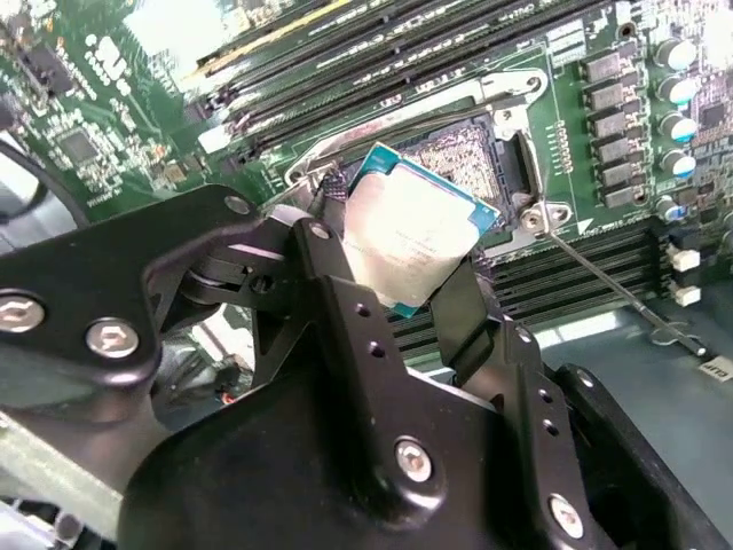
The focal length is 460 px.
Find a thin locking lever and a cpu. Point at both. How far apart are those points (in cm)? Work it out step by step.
Thin locking lever: at (615, 285), depth ≈ 19.9 cm
Cpu: at (415, 229), depth ≈ 14.2 cm
Gap across the image ≈ 9.7 cm
Depth gap = 19.9 - 14.2 = 5.7 cm
Distance = √(gap across the image² + depth gap²) = √(9.7² + 5.7²) = 11.3 cm
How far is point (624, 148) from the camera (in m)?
0.165
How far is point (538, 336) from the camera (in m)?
0.227
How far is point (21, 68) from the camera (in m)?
0.162
